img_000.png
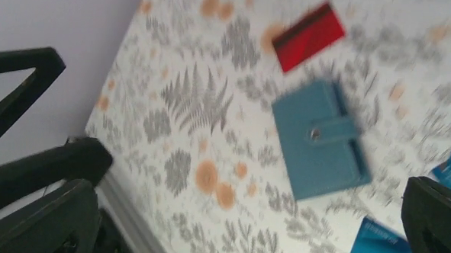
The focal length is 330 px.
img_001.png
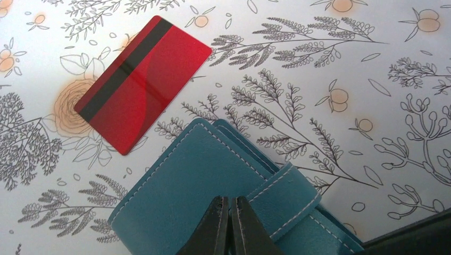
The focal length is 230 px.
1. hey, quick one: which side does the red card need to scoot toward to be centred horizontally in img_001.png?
right
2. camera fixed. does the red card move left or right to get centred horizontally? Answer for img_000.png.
left
